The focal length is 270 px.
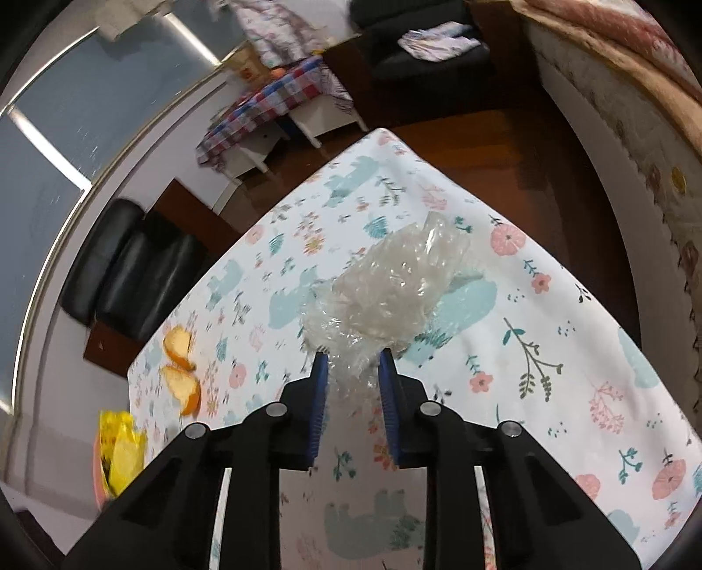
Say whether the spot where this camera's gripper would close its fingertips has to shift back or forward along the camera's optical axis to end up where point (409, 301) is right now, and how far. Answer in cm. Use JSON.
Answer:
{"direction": "back", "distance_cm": 2.4}

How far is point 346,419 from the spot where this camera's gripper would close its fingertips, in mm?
36

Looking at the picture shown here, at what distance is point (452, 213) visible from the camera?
0.525 feet

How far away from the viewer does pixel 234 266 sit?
269 millimetres

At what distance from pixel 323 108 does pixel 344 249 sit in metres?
1.434

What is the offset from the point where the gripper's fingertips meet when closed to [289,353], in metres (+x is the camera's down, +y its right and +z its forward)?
(0.007, -0.045, 0.053)

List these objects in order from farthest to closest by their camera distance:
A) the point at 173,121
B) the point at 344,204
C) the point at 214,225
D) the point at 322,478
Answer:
the point at 173,121 → the point at 214,225 → the point at 344,204 → the point at 322,478

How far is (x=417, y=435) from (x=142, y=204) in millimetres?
2012

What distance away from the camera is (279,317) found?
20.3 centimetres

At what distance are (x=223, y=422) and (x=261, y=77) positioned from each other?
1918 millimetres

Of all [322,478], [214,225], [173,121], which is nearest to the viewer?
[322,478]

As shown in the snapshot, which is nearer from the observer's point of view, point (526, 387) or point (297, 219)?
point (526, 387)

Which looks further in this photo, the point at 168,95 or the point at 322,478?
the point at 168,95

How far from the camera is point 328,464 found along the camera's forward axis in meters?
0.127

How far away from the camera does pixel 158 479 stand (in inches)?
1.53

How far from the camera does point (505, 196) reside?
0.697 m

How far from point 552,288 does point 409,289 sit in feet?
0.245

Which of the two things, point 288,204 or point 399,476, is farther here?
point 288,204

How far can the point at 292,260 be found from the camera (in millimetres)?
228

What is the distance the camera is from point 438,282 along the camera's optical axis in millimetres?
109

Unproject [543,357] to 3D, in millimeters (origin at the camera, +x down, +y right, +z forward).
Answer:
(31, 88, 99)

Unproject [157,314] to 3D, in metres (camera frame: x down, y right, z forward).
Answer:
(0.100, -0.804, 0.907)

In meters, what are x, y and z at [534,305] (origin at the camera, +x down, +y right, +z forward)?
(0.008, 0.089, 0.110)

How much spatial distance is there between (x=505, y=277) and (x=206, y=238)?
1267mm

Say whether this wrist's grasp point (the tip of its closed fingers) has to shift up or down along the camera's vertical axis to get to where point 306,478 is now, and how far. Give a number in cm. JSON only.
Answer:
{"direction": "down", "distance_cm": 7.3}

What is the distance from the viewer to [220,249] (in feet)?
3.882

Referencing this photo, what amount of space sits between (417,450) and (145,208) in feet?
6.582
